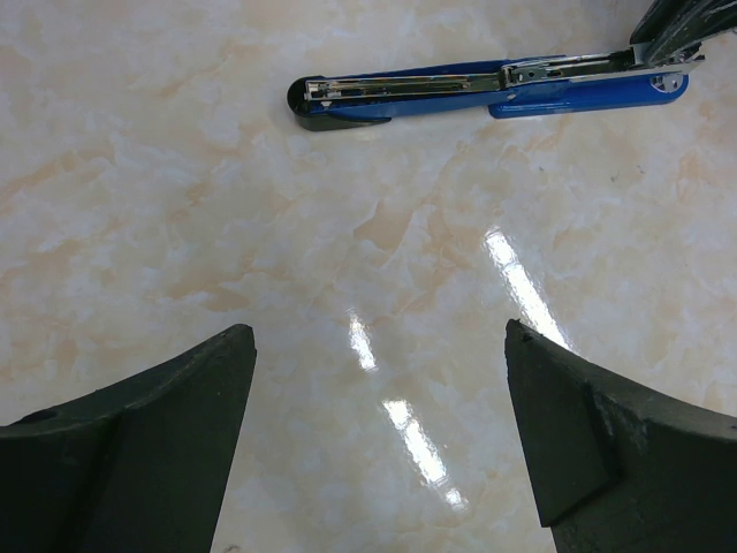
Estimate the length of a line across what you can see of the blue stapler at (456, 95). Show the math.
Actual span: about 25.6 cm
Opposite edges: (309, 128), (700, 43)
Span in the image = sqrt((700 - 309)^2 + (128 - 43)^2) = 400 px
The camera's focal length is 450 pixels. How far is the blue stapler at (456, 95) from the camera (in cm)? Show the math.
Distance from the camera = focal length * actual span / span in the image = 450 * 25.6 / 400 = 28.8 cm
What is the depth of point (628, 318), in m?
0.309
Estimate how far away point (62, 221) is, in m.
0.280
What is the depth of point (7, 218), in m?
0.277
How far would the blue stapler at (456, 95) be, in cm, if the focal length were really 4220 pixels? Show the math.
Distance from the camera = focal length * actual span / span in the image = 4220 * 25.6 / 400 = 270.1 cm
